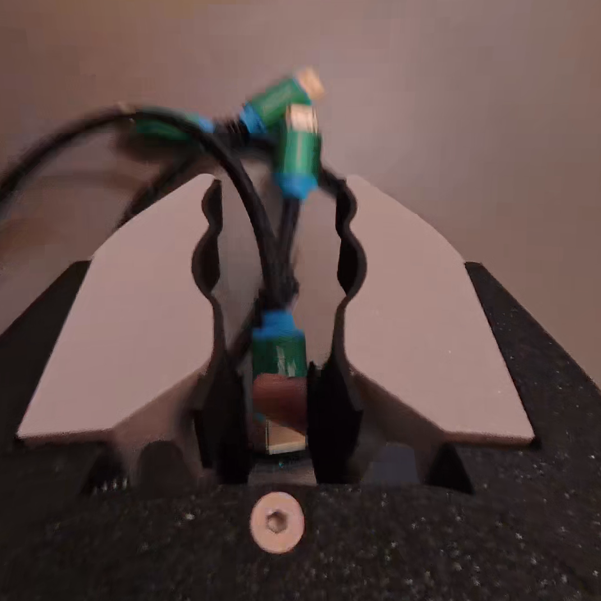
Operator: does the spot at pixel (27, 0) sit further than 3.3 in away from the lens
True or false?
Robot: true
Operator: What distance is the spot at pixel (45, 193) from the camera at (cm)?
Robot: roughly 18.5 cm
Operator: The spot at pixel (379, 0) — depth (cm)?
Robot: roughly 23.7 cm
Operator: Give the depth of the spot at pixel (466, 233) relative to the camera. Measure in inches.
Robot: roughly 8.5 in
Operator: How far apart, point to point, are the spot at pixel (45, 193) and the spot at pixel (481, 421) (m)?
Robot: roughly 0.188 m
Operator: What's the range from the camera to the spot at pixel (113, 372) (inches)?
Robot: roughly 2.9 in
